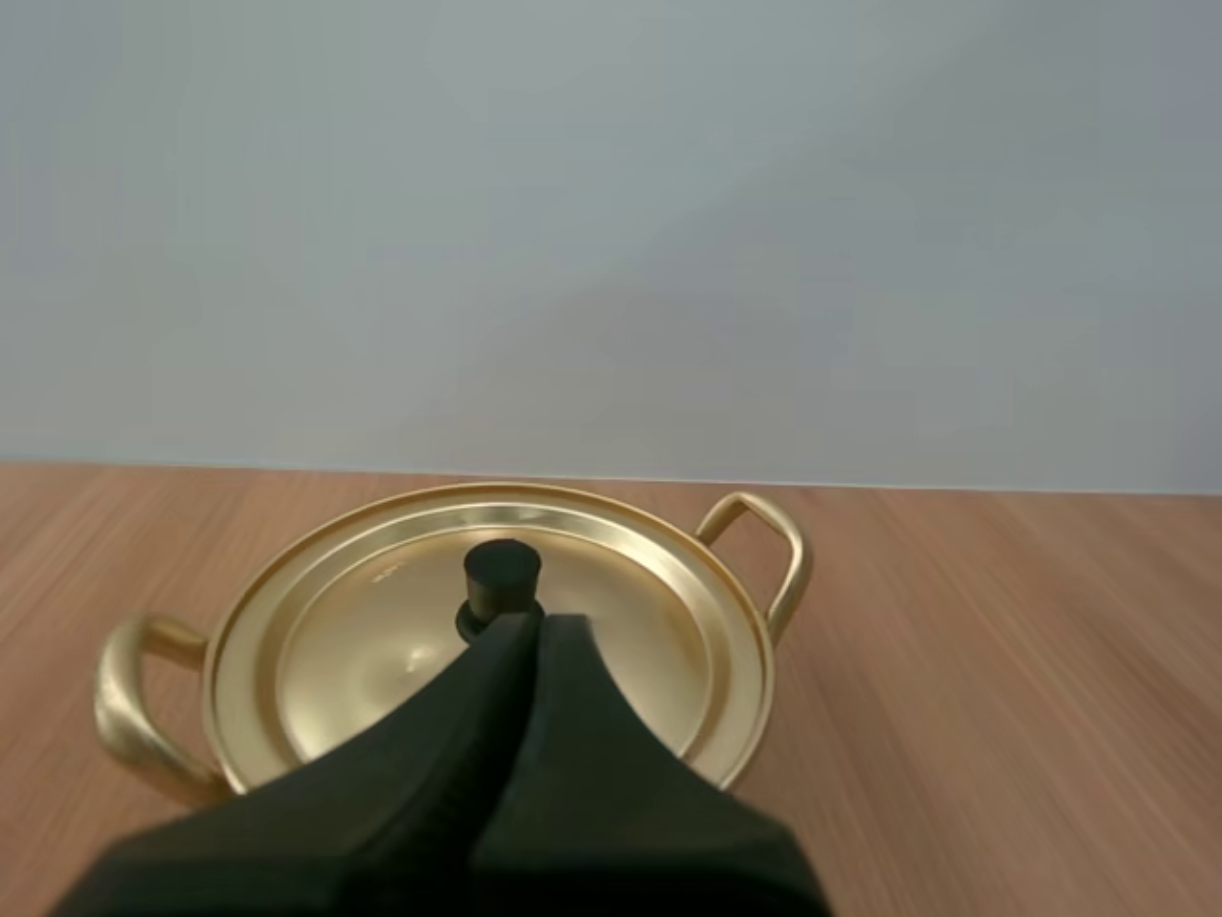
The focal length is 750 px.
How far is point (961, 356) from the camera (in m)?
0.437
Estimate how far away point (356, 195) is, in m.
0.352
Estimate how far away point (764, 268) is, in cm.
39.6
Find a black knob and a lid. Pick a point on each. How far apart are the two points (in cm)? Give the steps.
Black knob: pixel (503, 568), depth ≈ 21.3 cm
Lid: pixel (340, 629), depth ≈ 22.9 cm
Difference across the image ≈ 5.7 cm
Depth difference = 22.9 − 21.3 = 1.6 cm
Straight-line distance = √(difference across the image² + depth difference²) = √(5.7² + 1.6²) = 5.9 cm
